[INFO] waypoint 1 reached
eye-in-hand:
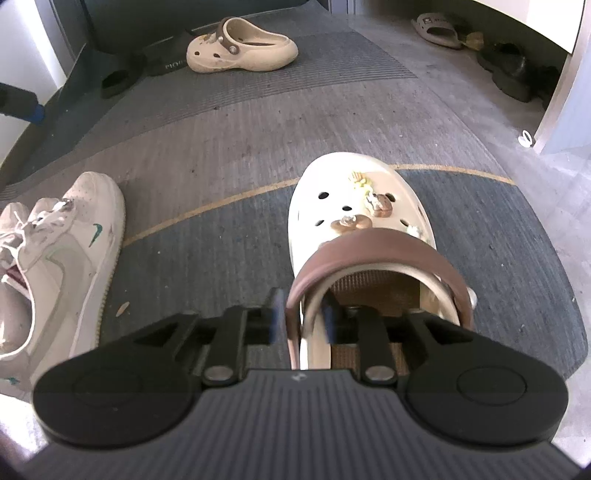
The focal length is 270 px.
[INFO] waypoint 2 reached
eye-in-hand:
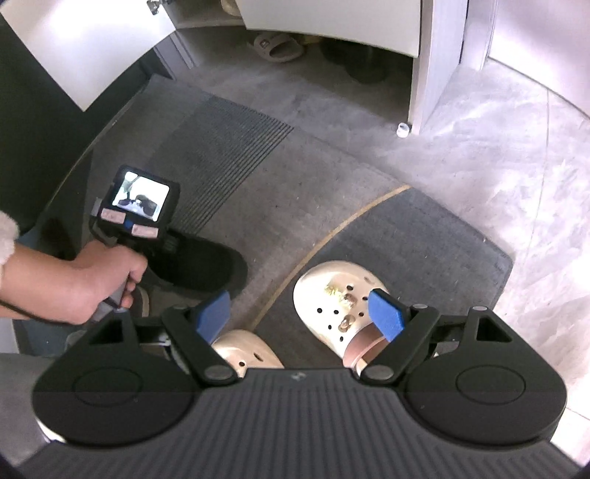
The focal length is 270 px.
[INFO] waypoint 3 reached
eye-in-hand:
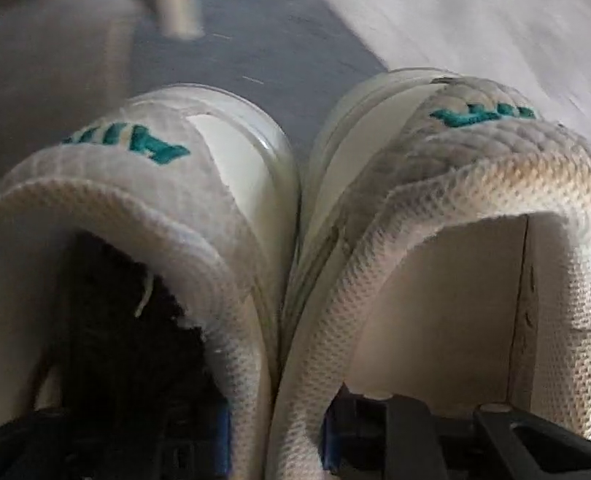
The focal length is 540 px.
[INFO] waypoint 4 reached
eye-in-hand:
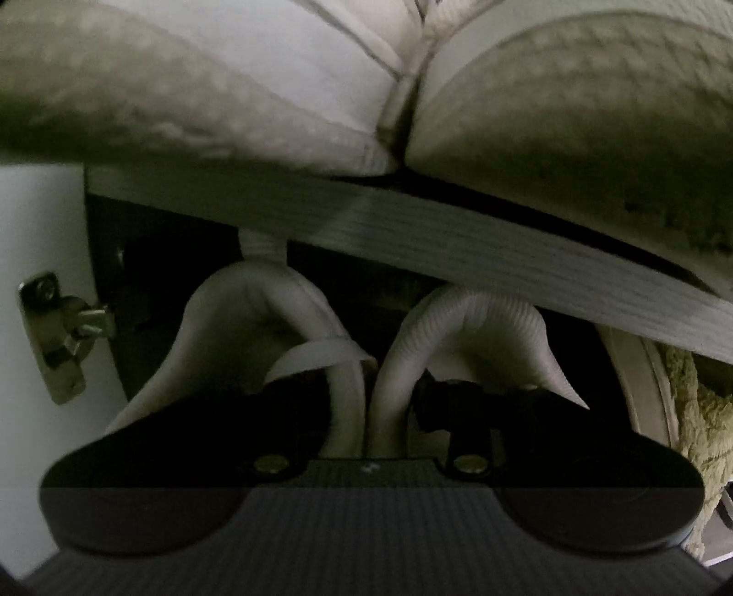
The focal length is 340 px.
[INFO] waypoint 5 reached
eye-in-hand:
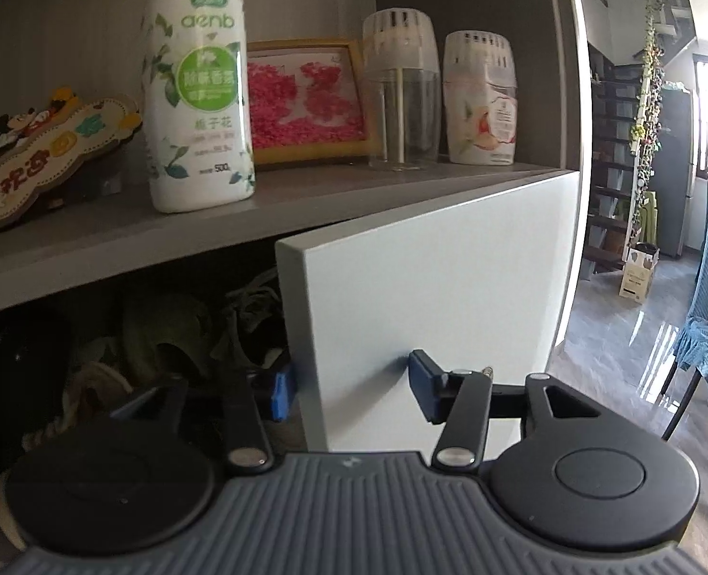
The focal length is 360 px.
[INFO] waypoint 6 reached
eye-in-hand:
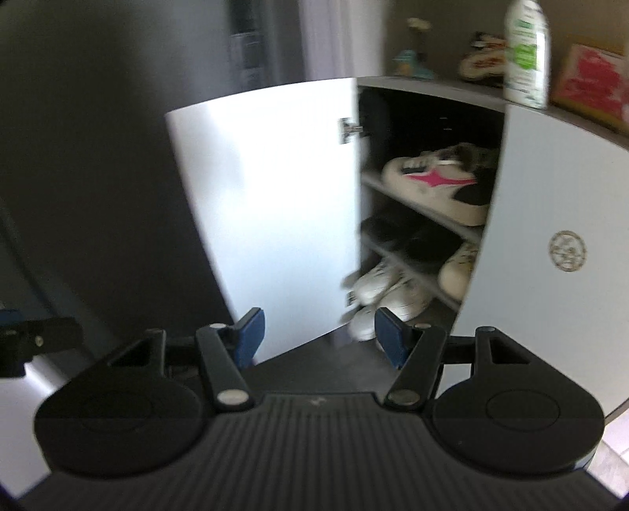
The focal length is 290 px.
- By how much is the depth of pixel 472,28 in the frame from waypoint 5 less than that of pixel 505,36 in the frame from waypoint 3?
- 0.238 metres
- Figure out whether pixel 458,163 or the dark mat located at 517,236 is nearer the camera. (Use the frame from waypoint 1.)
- the dark mat located at 517,236
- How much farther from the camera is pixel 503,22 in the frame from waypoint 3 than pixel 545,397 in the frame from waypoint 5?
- 0.559 metres
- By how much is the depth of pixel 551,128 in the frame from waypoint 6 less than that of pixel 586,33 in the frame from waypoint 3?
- 0.401 metres
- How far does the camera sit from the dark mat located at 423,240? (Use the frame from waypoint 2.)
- 0.386 metres
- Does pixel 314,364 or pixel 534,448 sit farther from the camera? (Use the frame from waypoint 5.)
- pixel 314,364
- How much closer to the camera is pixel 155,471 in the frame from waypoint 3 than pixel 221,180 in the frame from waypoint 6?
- 0.416 metres
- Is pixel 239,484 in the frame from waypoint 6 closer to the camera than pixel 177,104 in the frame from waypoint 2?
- yes
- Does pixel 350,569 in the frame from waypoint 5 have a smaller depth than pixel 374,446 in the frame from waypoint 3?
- yes
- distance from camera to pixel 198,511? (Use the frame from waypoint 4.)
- 0.039 metres
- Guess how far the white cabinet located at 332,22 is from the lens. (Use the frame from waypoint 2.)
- 0.326 metres
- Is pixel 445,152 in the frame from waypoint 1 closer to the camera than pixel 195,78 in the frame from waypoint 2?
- yes
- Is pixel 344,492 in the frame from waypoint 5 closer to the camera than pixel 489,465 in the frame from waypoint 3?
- yes
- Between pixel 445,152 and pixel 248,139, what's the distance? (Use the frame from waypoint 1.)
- 0.224 metres
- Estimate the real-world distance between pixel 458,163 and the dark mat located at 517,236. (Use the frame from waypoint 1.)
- 0.103 metres
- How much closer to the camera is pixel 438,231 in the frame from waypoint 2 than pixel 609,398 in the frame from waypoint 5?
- 0.792 metres
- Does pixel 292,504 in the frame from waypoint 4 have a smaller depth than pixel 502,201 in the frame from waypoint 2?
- yes
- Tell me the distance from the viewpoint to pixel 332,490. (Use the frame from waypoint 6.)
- 0.034 metres
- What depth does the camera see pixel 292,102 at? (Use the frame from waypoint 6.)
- 0.457 metres
